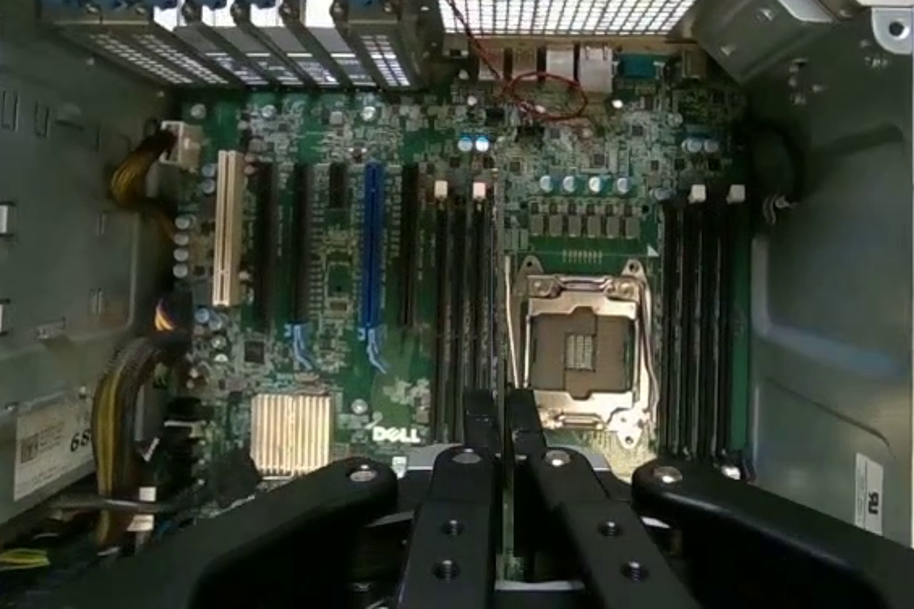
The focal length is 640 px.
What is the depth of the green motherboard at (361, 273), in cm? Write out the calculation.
Actual span ≈ 27.9 cm
Opposite edges: (182, 290), (681, 244)
Span in the image = √((681 - 182)² + (290 - 244)²) = 501 px
Distance = focal length · actual span / span in the image = 640 · 27.9 / 501 = 35.6 cm
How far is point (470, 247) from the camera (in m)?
0.353
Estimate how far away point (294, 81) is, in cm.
35.4
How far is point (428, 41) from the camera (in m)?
0.328
